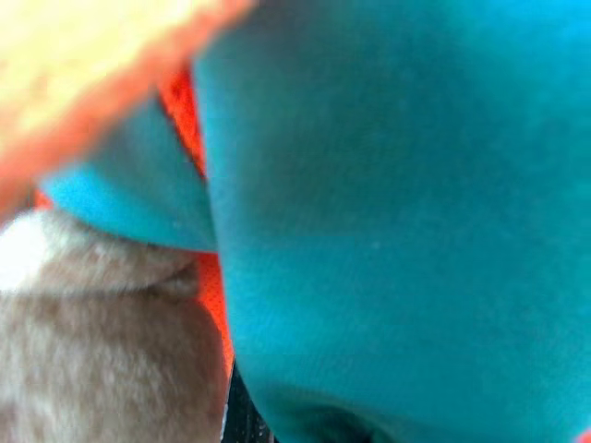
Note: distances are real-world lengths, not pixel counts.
Going straight from the spot at (x=69, y=165) to the spot at (x=130, y=381) covers 3.9 centimeters.
In camera coordinates, the spot at (x=138, y=399) has a depth of 6.4 centimeters.
The depth of the spot at (x=69, y=165) is 5.1 centimeters.
The real-world distance between the spot at (x=252, y=35) and the spot at (x=173, y=389) is approximately 5.9 centimeters.
Comparing how far the spot at (x=173, y=389) and the spot at (x=252, y=35) are from the camera, the nearer is the spot at (x=252, y=35).
The segment joining the spot at (x=138, y=399) and the spot at (x=362, y=424) has a length of 4.1 centimeters.
From the lens, the spot at (x=110, y=110) is about 4.8 centimeters away.
